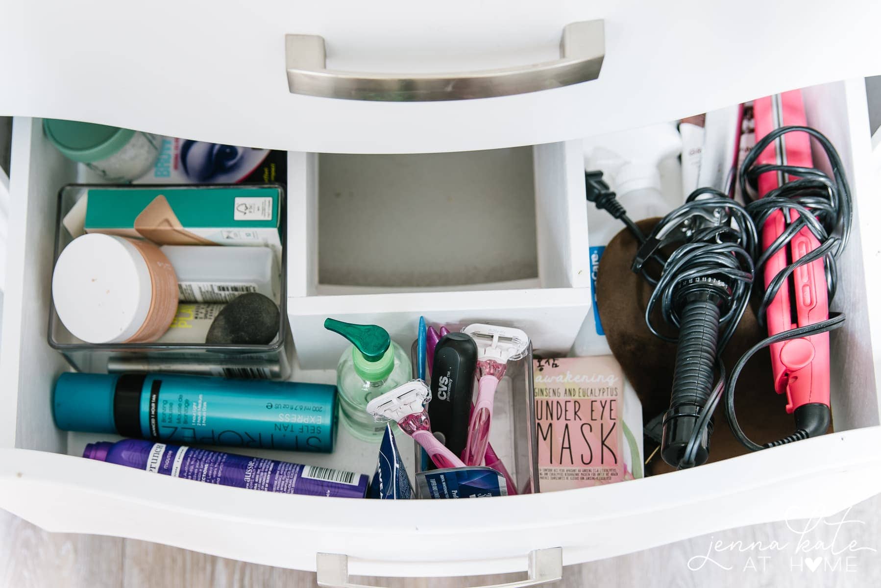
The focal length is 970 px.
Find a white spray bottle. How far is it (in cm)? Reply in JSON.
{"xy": [631, 192], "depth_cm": 75.3}
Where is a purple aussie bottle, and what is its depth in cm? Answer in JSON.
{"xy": [228, 468], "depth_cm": 68.3}
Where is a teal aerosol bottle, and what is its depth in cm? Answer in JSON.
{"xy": [200, 410], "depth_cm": 69.2}
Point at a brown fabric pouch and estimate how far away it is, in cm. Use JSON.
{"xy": [662, 356], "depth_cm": 71.4}
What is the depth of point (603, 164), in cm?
77.5
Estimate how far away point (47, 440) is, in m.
0.687
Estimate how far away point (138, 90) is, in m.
0.549
